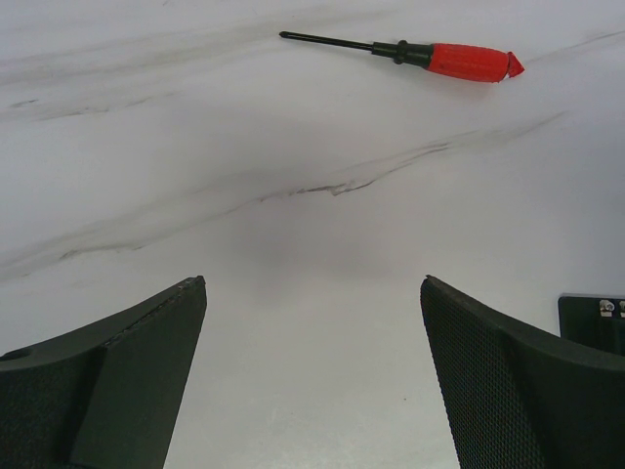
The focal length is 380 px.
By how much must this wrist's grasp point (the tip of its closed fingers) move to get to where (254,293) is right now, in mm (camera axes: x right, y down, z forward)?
(-31, 19, 94)

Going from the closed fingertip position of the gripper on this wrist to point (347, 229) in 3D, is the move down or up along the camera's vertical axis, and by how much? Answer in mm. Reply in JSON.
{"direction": "up", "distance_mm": 23}

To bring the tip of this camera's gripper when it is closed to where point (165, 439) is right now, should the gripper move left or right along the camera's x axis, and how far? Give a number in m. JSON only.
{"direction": "left", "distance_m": 0.038}

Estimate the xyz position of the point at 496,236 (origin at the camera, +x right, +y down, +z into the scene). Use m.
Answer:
(0.129, 0.001, 0.268)

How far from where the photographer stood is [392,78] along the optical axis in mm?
283

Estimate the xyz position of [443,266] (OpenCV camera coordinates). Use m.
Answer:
(0.089, 0.021, 0.260)

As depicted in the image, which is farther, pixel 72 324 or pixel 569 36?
pixel 569 36

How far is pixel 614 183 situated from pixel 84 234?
377 millimetres

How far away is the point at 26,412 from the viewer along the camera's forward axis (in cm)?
6.1

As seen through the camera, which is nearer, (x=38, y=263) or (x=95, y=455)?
(x=95, y=455)

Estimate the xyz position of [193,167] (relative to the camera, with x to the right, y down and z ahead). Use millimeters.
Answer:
(-79, -46, 255)

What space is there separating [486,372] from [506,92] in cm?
26.7

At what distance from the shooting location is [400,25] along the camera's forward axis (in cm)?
29.2

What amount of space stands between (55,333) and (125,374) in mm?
177

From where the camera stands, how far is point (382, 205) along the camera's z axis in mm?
263

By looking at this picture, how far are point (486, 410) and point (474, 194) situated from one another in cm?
20.6

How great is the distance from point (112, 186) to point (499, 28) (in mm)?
314

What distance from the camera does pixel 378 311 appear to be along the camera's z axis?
24.9 centimetres

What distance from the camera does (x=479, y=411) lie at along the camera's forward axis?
9.7 cm

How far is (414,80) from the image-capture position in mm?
284

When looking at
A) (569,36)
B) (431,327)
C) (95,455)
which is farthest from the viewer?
(569,36)

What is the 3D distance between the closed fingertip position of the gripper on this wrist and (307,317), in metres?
0.10

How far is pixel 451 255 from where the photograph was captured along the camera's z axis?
26.2 cm

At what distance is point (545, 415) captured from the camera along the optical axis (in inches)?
2.69

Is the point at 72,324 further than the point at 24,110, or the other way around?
the point at 24,110

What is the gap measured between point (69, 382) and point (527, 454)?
90mm

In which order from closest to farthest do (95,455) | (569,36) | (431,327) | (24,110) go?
(95,455) → (431,327) → (24,110) → (569,36)
